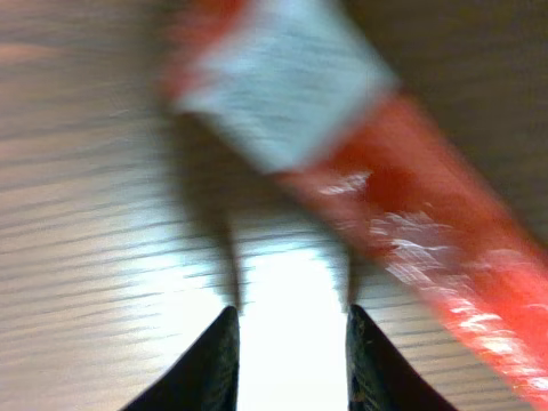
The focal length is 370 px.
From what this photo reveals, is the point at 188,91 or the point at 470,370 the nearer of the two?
the point at 188,91

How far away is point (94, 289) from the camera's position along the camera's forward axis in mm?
108

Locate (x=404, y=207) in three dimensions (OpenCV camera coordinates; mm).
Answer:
(32, 0, 89)

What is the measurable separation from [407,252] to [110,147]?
3.08 inches

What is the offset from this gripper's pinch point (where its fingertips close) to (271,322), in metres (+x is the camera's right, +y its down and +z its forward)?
(-0.004, 0.000, 0.013)

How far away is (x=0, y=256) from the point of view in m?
0.11

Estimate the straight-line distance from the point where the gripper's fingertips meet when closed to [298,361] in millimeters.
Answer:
23

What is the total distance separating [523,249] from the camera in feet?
0.30

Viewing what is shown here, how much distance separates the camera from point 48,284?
109mm

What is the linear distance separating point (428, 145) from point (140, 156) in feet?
0.22

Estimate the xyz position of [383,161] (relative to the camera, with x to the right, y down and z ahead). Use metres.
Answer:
(0.025, -0.010, 0.085)

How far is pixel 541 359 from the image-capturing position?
10.4 centimetres

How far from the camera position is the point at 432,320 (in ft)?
0.34

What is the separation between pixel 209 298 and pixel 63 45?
72mm

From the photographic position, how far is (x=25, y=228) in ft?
0.33

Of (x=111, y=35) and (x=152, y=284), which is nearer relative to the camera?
(x=111, y=35)

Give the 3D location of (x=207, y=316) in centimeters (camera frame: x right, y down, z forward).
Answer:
(-1.9, 3.2, 10.9)

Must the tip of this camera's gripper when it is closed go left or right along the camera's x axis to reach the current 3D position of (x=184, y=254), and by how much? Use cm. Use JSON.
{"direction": "left", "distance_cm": 2.8}

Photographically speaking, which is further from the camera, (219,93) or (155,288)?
(155,288)

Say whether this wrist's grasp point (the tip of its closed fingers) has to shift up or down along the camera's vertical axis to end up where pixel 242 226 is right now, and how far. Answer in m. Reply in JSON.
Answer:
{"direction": "up", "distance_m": 0.029}

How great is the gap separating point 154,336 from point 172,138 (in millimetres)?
62

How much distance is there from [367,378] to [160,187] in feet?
0.21

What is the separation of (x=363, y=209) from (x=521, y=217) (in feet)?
0.13

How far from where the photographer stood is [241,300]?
0.11m

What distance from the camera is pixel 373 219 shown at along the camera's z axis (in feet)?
0.30
